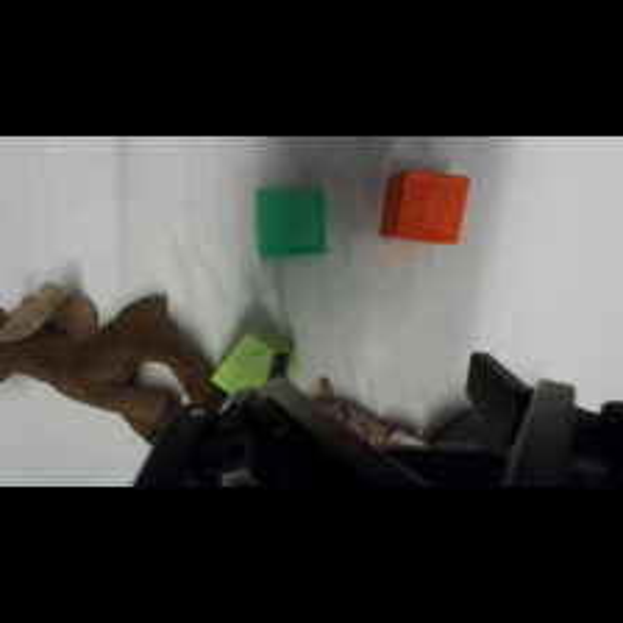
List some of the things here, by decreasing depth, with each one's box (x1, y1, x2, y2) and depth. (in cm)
brown stuffed animal: [317, 378, 398, 448]; 36.2 cm
lime green block: [211, 328, 298, 395]; 29.6 cm
brown stuffed animal: [0, 284, 225, 442]; 29.3 cm
red block: [381, 170, 470, 245]; 27.7 cm
green block: [256, 186, 328, 259]; 27.3 cm

